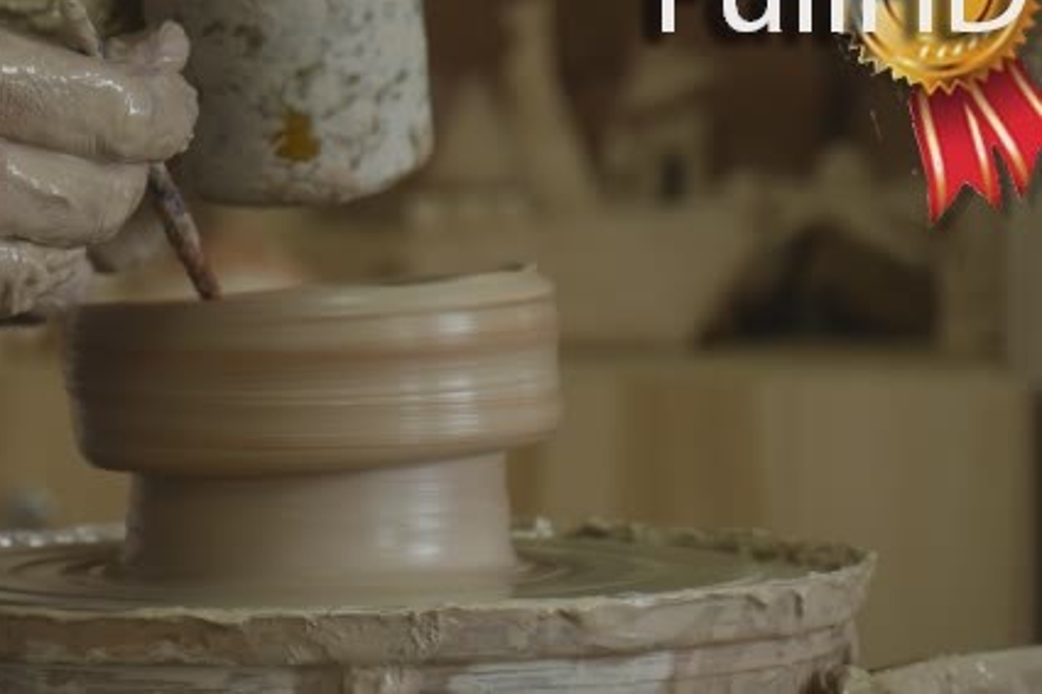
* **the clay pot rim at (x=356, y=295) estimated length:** 13 centimeters
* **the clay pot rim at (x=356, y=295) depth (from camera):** 91 centimeters
